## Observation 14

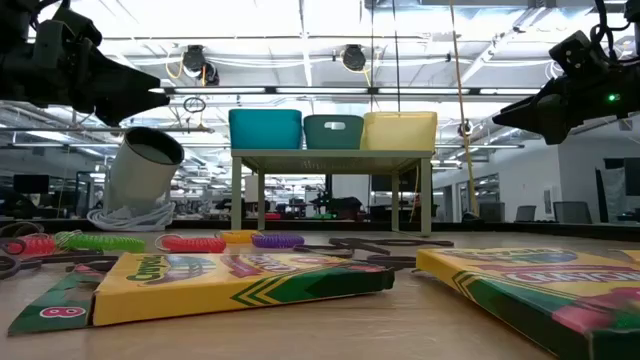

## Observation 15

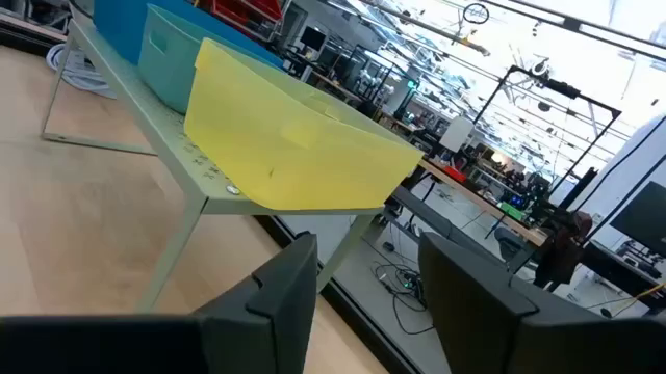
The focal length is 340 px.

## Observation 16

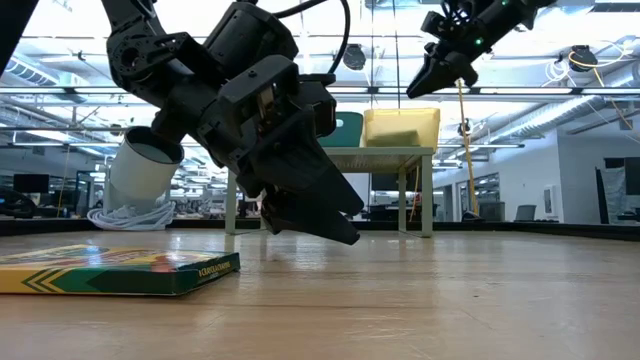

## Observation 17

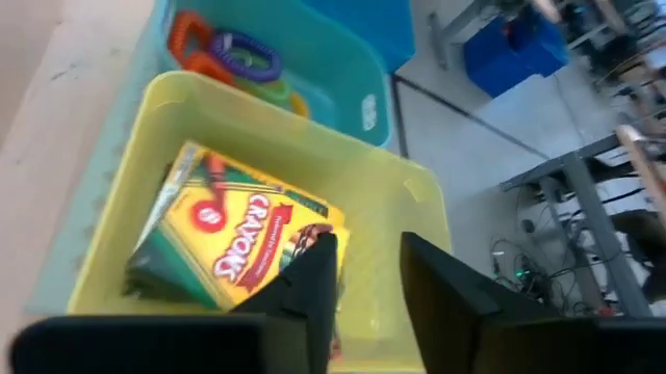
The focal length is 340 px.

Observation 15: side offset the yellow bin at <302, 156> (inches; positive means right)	-1.1
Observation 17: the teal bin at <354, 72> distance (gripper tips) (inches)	8.3
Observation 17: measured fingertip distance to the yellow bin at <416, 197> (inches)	5.8
